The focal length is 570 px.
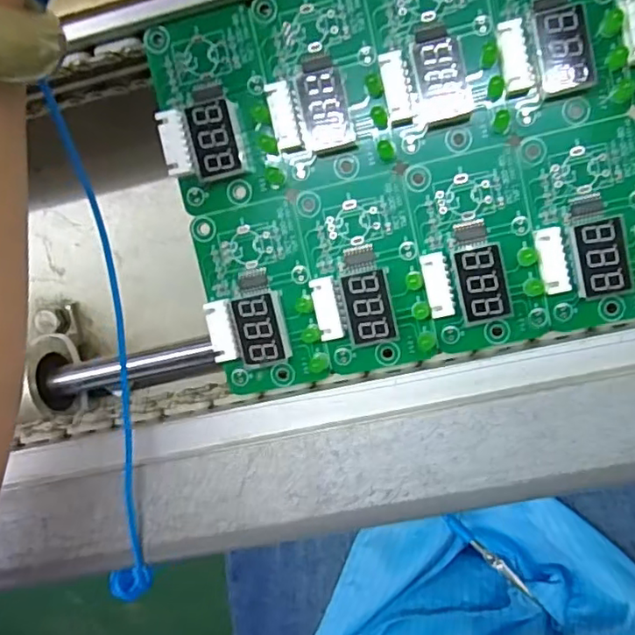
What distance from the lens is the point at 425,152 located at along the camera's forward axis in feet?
0.587

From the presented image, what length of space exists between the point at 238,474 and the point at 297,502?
0.070ft

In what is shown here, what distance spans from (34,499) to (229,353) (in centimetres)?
8.6

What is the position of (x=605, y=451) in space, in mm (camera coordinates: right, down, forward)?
(89, 41, 167)

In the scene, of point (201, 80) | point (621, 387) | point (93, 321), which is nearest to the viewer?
point (621, 387)

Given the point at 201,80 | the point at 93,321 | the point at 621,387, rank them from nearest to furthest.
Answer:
the point at 621,387 < the point at 201,80 < the point at 93,321

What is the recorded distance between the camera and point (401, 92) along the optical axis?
0.173m

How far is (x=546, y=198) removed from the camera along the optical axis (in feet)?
0.567

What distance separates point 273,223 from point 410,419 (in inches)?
3.06

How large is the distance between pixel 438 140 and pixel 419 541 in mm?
269

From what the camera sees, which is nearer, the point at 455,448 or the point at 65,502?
the point at 455,448

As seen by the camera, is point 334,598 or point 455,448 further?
point 334,598

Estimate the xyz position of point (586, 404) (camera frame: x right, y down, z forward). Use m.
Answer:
(0.082, 0.027, 0.167)

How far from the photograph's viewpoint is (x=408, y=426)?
17.8 centimetres

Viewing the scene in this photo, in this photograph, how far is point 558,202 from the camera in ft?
0.565

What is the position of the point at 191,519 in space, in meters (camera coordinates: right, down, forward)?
(-0.042, 0.068, 0.196)

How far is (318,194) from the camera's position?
18.6 centimetres

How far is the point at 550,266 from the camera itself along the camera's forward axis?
17.1cm

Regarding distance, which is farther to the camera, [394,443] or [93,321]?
[93,321]

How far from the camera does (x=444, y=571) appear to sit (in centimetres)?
34.7

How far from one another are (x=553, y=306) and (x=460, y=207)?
0.044 metres

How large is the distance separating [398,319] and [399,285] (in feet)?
0.036

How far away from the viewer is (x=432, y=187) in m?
0.179
